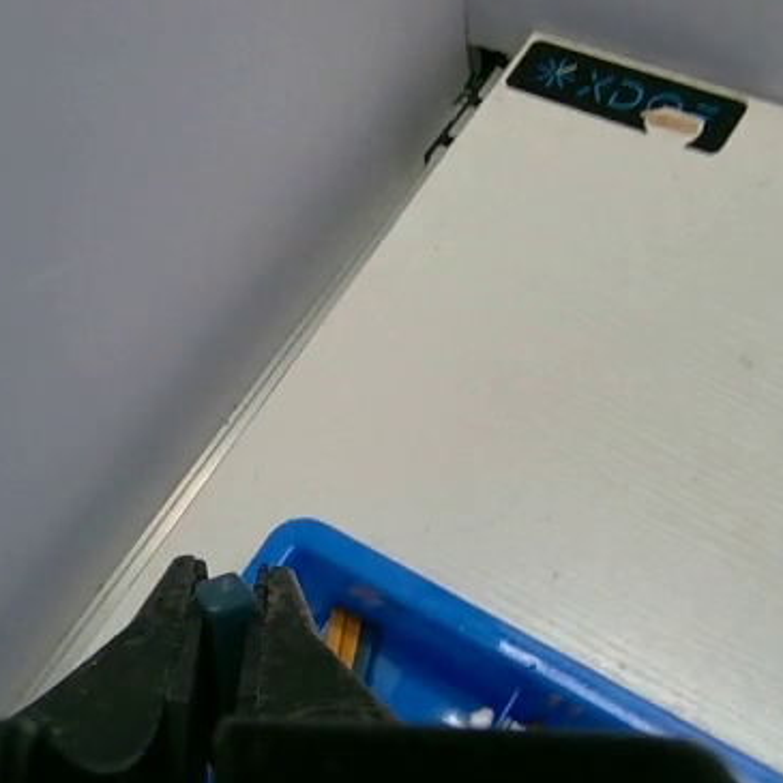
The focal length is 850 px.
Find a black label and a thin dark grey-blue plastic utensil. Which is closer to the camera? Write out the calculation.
Black label: pixel (625, 99), depth ~ 40.9 cm
Thin dark grey-blue plastic utensil: pixel (228, 608), depth ~ 12.0 cm
Comparison: 12.0 < 40.9
Answer: thin dark grey-blue plastic utensil
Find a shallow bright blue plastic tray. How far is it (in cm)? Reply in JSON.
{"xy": [520, 651], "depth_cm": 24.9}
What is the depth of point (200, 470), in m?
0.410
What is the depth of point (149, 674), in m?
0.093
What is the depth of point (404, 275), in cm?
40.3
